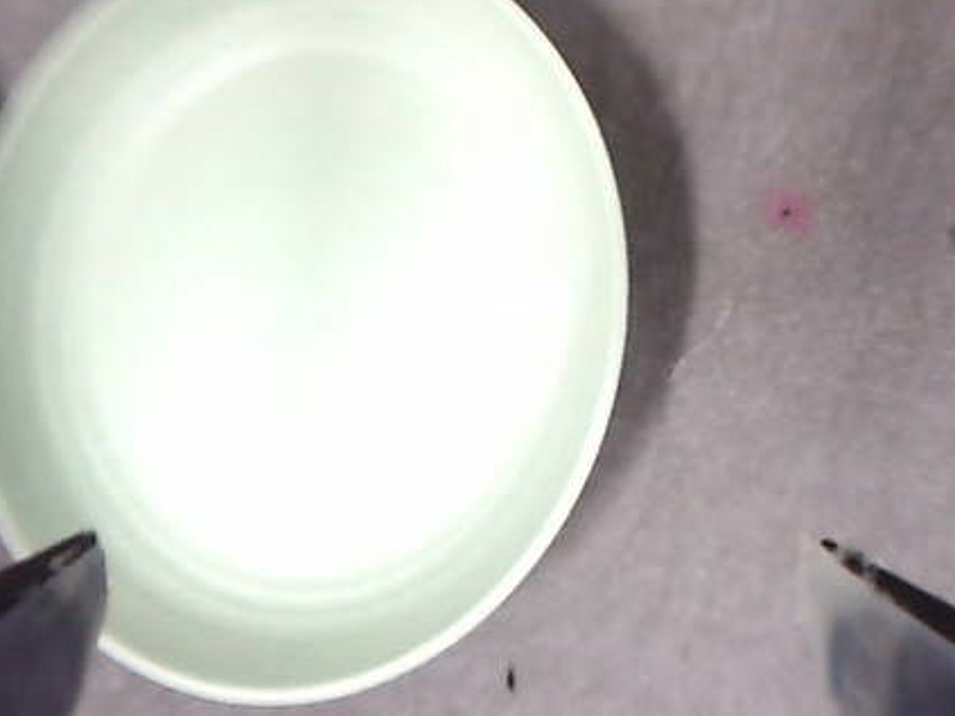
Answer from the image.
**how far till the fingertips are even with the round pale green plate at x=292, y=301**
168 millimeters

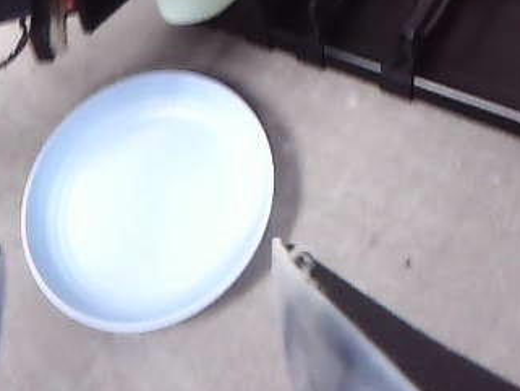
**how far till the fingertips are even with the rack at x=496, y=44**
375 millimeters

